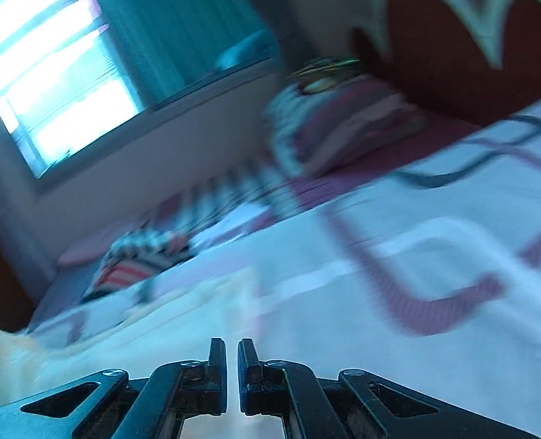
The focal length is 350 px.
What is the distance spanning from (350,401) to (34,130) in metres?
2.285

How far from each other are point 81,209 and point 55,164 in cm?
30.7

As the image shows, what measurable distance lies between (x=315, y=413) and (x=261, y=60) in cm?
191.5

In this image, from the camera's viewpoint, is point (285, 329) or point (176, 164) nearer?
point (285, 329)

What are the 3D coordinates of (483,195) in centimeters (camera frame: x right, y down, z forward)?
(19.3, -2.7, 27.7)

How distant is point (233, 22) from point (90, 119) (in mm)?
978

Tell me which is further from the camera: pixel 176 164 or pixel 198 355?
pixel 176 164

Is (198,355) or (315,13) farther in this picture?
(315,13)

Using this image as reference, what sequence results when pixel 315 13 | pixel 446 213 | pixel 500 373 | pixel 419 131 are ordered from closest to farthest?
pixel 500 373
pixel 446 213
pixel 419 131
pixel 315 13

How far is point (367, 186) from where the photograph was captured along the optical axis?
1.261ft

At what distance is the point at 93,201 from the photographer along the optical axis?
177.4cm

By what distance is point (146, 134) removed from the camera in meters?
1.733

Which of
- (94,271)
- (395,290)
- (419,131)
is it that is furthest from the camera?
(94,271)

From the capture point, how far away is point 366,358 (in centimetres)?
18.8

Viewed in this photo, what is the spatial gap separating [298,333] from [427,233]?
0.134 m

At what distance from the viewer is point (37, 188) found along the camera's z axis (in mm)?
1693

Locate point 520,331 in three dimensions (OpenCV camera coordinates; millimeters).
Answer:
(143, 56, 154)

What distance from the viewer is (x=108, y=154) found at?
1726 mm

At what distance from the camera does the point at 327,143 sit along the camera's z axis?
118.5cm

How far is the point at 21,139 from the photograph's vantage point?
1686mm

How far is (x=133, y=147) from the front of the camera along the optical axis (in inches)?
68.46

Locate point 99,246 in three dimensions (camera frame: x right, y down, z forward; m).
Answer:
(-0.818, 0.117, 1.546)

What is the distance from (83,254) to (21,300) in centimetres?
82.6
